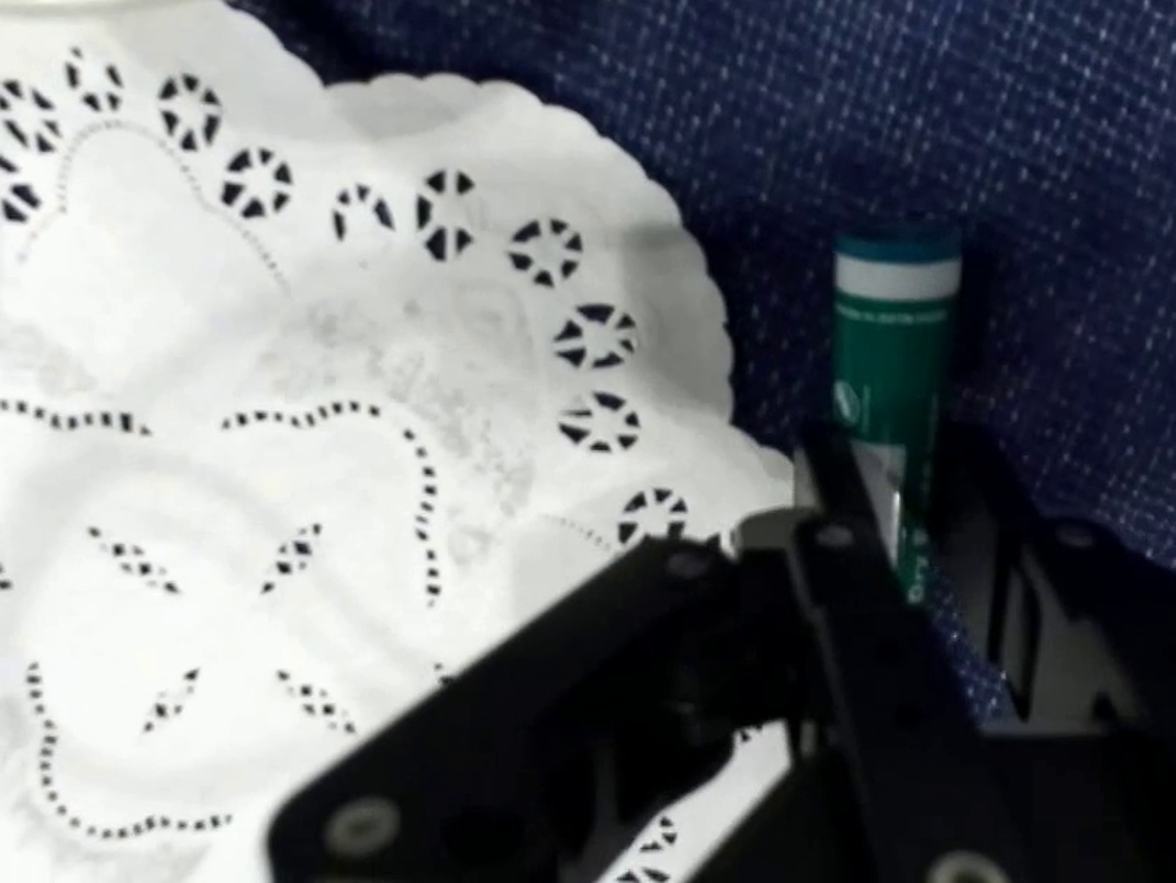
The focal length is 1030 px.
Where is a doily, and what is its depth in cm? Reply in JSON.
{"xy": [311, 395], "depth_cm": 19.1}
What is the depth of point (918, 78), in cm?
16.6
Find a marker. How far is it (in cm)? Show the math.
Location: (898, 266)
Endpoints: (834, 412), (939, 413)
Apparent size = √((939 - 834)² + (413 - 412)²) = 105 px
True size ≈ 1.6 cm
Depth = focal length · true size / apparent size = 1030 · 1.6 / 105 = 15.7 cm
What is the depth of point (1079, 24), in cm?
16.1
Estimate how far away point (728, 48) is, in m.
0.167
